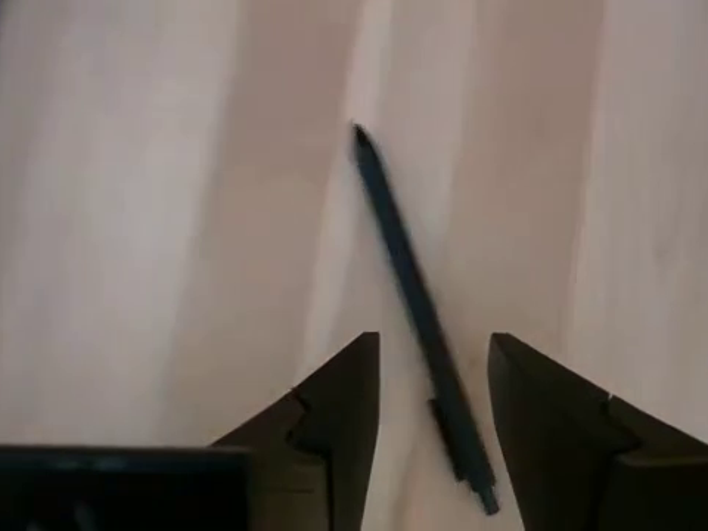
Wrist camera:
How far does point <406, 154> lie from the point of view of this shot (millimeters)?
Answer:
~186 mm
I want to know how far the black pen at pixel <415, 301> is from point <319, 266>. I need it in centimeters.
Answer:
~3.9 cm
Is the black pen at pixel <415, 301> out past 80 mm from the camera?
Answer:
yep
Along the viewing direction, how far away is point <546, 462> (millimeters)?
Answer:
~73 mm
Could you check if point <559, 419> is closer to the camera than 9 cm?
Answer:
yep
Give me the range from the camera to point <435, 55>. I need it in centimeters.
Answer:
~19.0 cm
